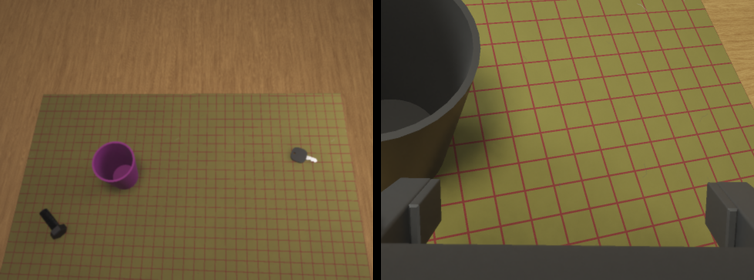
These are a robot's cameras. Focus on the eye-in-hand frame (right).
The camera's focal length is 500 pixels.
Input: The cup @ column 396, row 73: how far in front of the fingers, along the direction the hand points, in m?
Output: About 0.148 m.
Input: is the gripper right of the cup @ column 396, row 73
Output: Yep
